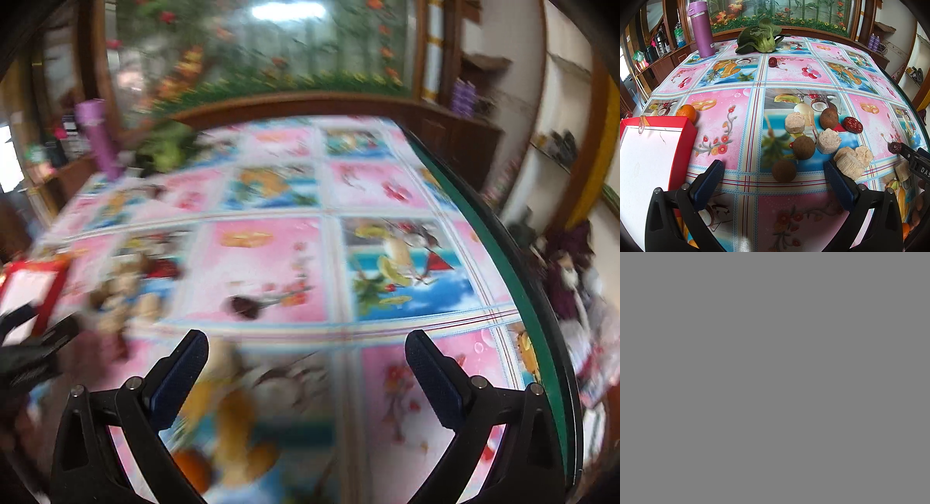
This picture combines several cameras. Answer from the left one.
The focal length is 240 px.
1. What's the depth of the dark date located at (x=242, y=306) in this frame?
19.1 cm.
2. What's the depth of pixel (x=132, y=223) in this frame?
28.0 cm.
3. What's the depth of pixel (x=290, y=397) in this frame?
14.1 cm.
